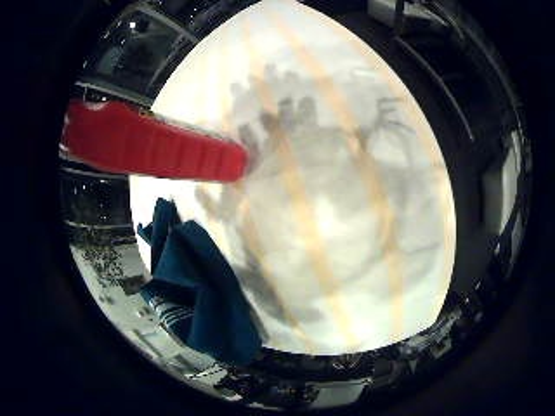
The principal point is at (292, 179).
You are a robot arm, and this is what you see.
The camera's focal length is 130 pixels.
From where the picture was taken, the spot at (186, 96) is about 22.6 cm away.
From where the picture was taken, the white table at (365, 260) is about 9.3 cm away.
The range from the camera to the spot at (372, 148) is 10.1 cm.
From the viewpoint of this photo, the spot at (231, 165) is 10.9 cm away.
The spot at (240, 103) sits 15.4 cm from the camera.
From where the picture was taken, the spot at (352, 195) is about 10.3 cm away.
